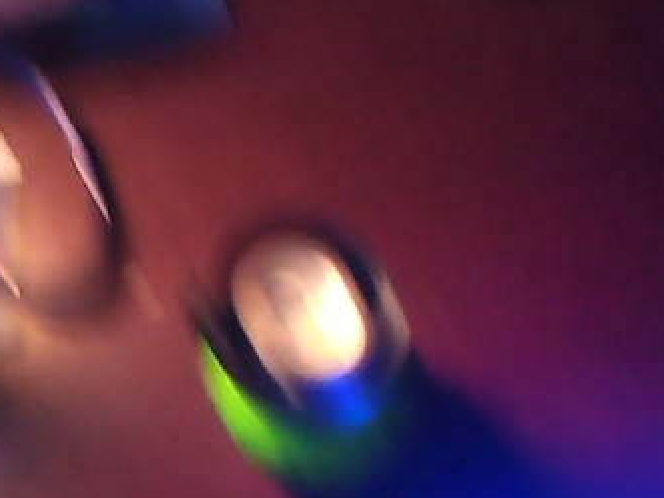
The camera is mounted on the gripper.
Which would the camera see as farther away: the spot at <8, 134> or the spot at <278, 485>?
the spot at <8, 134>

Work out how far the spot at <208, 92> is from the camera's viewpoint. No need to be exact. Write numbers in words.
four hundred seventy-three millimetres

How far into the scene is the spot at <435, 170>, counting from the camera? No need to be exact. Write numbers in words.
four hundred fifty-four millimetres

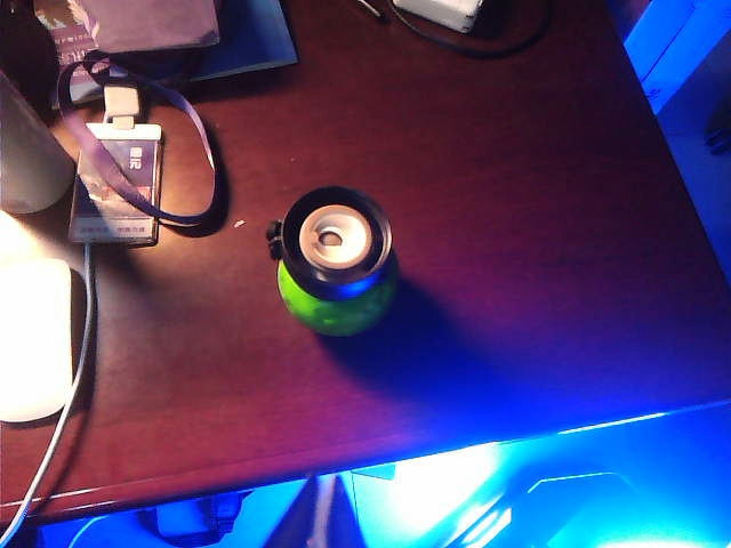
Which would the camera see as farther away: the spot at <706, 524> or the spot at <48, 498>?
the spot at <706, 524>

Work out how far the spot at <54, 344> is from the camera's viewpoint. No need to be exact. Write numbers in words.
three hundred fifty millimetres

How far into the scene is the spot at <605, 155>, counting from the camera? No need to be exact. Write numbers in words.
four hundred fifty-six millimetres

